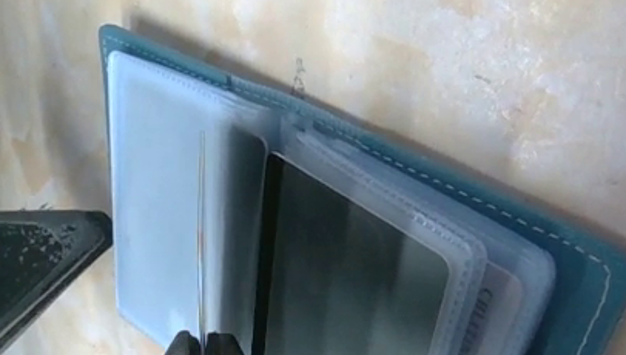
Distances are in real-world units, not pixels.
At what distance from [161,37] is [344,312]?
0.329 ft

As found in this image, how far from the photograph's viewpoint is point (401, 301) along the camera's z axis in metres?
0.136

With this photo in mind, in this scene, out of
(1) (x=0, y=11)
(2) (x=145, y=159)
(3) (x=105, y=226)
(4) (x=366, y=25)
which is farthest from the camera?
(1) (x=0, y=11)

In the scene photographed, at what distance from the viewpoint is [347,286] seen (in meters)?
0.146

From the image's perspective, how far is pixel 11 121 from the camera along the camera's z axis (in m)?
0.304

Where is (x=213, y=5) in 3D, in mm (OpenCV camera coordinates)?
(-26, -44, 176)

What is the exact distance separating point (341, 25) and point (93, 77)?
12.0 cm

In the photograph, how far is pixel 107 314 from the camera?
27.8cm

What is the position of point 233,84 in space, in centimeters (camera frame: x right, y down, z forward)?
(-2.1, -2.4, 17.4)

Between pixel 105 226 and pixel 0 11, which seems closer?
pixel 105 226

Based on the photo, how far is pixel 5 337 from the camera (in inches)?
8.14

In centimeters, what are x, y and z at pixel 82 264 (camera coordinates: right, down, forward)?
(-7.8, 2.9, 21.8)

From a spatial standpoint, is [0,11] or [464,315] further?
[0,11]

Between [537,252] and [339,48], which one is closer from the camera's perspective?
[537,252]

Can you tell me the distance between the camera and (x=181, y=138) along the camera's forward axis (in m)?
0.174

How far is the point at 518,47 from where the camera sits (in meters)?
0.121

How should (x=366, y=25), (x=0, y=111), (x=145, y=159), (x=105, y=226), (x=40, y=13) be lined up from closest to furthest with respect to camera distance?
(x=366, y=25) → (x=145, y=159) → (x=105, y=226) → (x=40, y=13) → (x=0, y=111)

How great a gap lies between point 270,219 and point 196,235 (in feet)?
0.095

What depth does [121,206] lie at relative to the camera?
0.652ft

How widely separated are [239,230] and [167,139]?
0.108ft

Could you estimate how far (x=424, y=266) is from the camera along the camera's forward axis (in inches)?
5.13

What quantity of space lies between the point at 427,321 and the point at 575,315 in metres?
0.026
